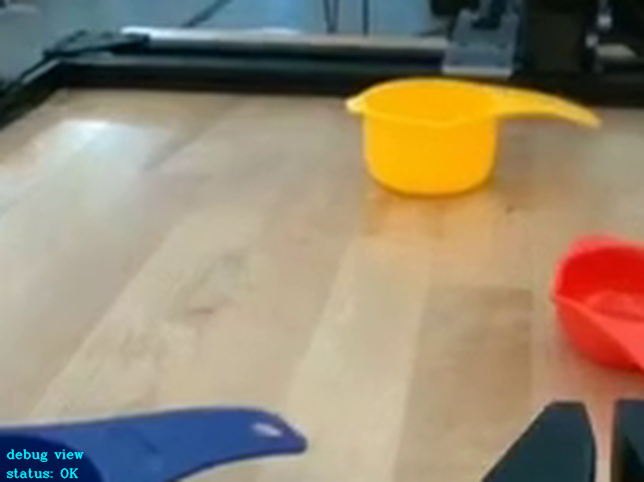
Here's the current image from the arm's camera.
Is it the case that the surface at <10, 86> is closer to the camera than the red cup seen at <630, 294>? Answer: Nope
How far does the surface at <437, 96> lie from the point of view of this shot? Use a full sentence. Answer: Seen from the camera, the surface at <437, 96> lies at a depth of 0.602 m.
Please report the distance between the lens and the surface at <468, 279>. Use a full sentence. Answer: The distance between the lens and the surface at <468, 279> is 0.479 m.
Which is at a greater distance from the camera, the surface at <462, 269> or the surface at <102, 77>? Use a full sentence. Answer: In this photo, of the surface at <462, 269> and the surface at <102, 77>, the more distant one is the surface at <102, 77>.
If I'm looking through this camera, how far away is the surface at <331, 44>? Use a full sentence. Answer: In camera coordinates, the surface at <331, 44> has a depth of 0.806 m.
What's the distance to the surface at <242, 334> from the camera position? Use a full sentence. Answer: The camera sees the surface at <242, 334> at a depth of 0.444 m.
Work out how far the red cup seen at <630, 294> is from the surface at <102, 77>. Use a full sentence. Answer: Between the red cup seen at <630, 294> and the surface at <102, 77>, the distance is 0.483 m.
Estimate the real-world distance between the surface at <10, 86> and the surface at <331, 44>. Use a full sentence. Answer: The surface at <10, 86> and the surface at <331, 44> sit about 0.236 m from each other.
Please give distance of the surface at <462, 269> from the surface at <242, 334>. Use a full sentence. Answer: Between the surface at <462, 269> and the surface at <242, 334>, the distance is 0.116 m.
